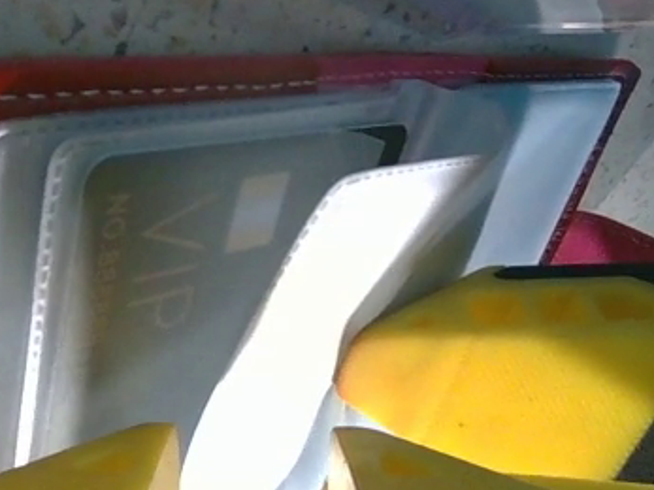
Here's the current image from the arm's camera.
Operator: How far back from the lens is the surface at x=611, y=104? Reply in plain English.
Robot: The depth is 6.4 inches.
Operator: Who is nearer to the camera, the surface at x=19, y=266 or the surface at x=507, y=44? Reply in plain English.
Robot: Going with the surface at x=19, y=266.
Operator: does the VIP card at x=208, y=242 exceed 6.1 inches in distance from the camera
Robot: no
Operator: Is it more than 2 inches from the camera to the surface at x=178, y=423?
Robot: yes
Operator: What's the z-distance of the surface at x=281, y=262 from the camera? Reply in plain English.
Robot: Depth: 4.2 inches.
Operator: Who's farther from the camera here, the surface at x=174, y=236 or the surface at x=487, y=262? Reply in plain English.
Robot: That would be the surface at x=487, y=262.
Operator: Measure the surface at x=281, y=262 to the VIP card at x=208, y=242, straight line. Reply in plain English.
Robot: ~0.7 inches
